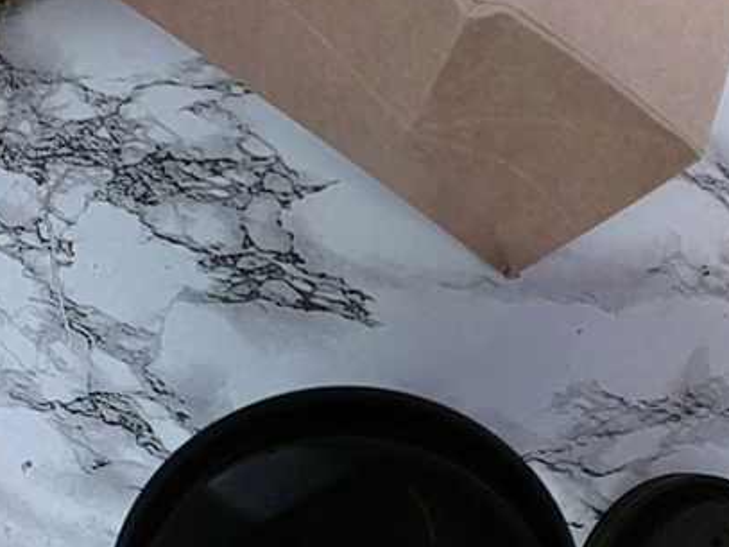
From where the picture was taken, the surface at (486, 364) is about 8.7 in away.
Relative to the camera, the surface at (506, 171) sits at a depth of 6.8 in.
Measured point to point, the surface at (486, 364) and the surface at (536, 72) are 4.8 in apart.
The real-world distance between the surface at (38, 99) and the surface at (661, 427) is approximately 11.8 in.
The surface at (536, 72) appears at a camera distance of 4.9 in.
